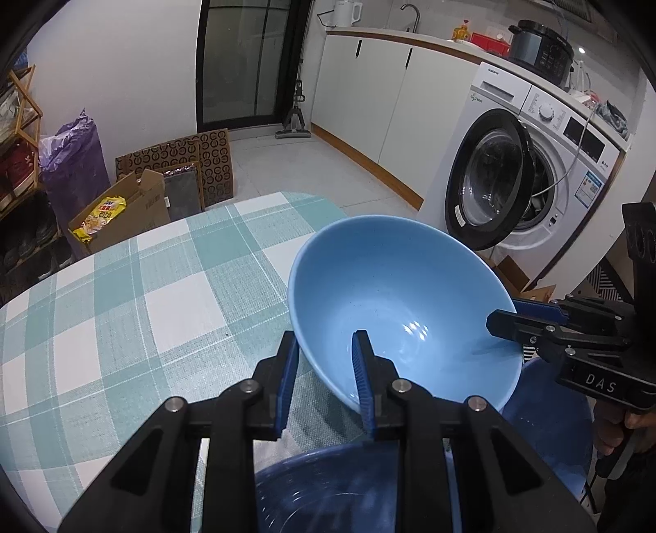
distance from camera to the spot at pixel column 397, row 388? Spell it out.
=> seventy-six millimetres
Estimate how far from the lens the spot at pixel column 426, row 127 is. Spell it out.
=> nine hundred eighty-four millimetres
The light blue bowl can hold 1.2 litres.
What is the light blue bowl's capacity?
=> 1.2 litres
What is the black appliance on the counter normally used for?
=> Cooking food
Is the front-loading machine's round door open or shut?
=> The round door is open.
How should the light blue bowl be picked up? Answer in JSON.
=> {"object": "light blue bowl", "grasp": "pinch the rim", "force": "gentle", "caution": "keep it steady while lifting"}
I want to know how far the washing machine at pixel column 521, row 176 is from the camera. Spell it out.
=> four hundred forty-two millimetres
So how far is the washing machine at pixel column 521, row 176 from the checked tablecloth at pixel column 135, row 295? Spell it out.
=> seven hundred sixty-four millimetres
